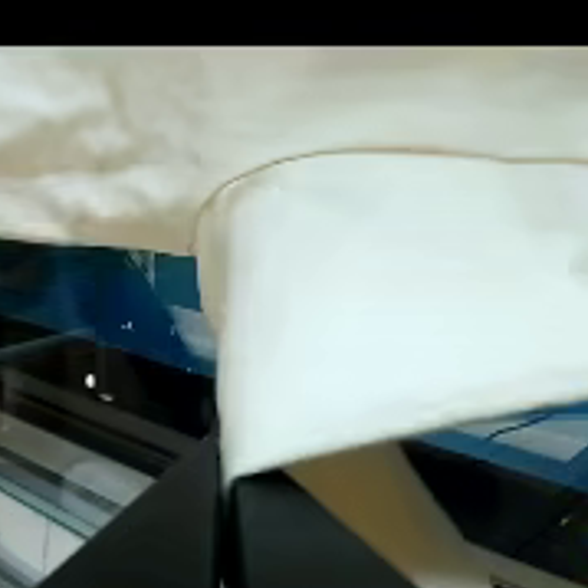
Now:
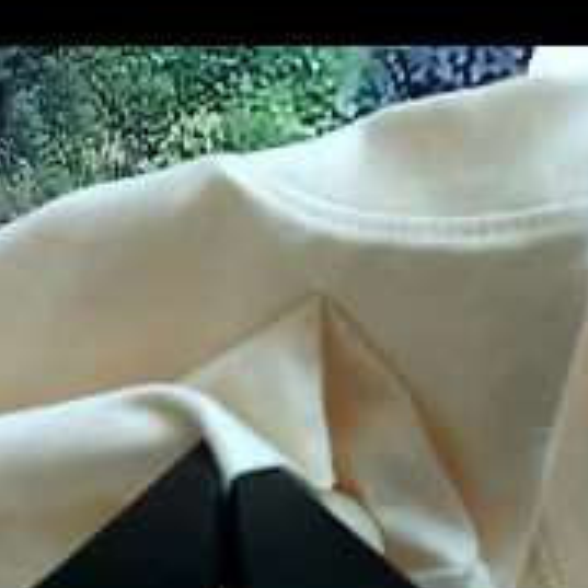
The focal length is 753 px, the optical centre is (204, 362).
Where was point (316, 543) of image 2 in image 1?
on the gripper
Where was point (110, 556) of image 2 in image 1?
on the gripper
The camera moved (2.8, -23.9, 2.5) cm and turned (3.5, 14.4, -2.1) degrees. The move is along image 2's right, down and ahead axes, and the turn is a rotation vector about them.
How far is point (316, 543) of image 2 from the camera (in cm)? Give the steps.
In image 1: it moves with the camera, so can't triangulate
Depth by eye ≈ 11.3 cm
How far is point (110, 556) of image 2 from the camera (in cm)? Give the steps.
In image 1: it moves with the camera, so can't triangulate
Depth by eye ≈ 10.8 cm
